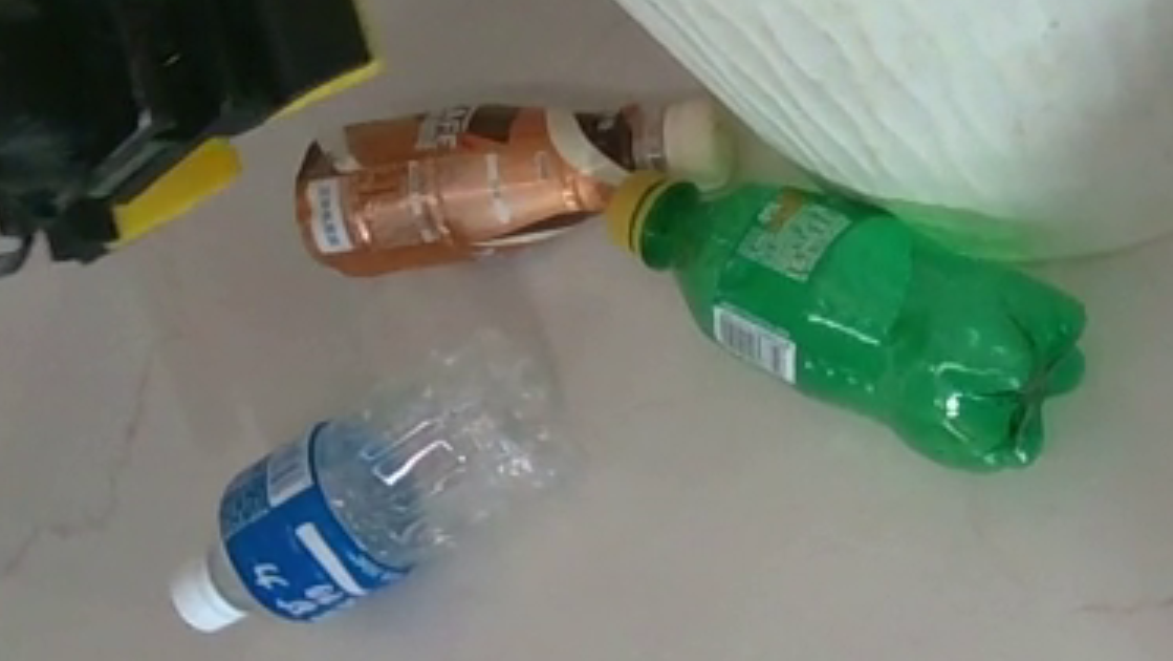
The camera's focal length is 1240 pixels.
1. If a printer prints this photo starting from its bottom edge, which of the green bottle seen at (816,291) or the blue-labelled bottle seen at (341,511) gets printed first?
the blue-labelled bottle
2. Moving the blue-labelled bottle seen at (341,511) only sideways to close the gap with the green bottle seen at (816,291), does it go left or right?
right
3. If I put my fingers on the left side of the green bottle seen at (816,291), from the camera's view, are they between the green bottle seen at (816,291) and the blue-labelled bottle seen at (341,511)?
yes
